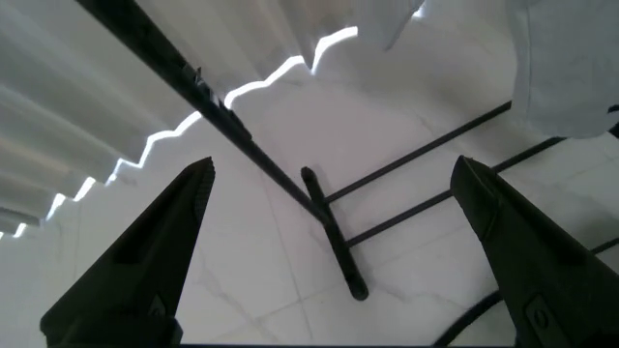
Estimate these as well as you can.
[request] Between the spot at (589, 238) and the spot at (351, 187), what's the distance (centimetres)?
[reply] 54.4 centimetres
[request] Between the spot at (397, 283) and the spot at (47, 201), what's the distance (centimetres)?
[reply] 140.2 centimetres
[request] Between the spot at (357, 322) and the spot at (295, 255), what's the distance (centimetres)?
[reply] 23.8 centimetres
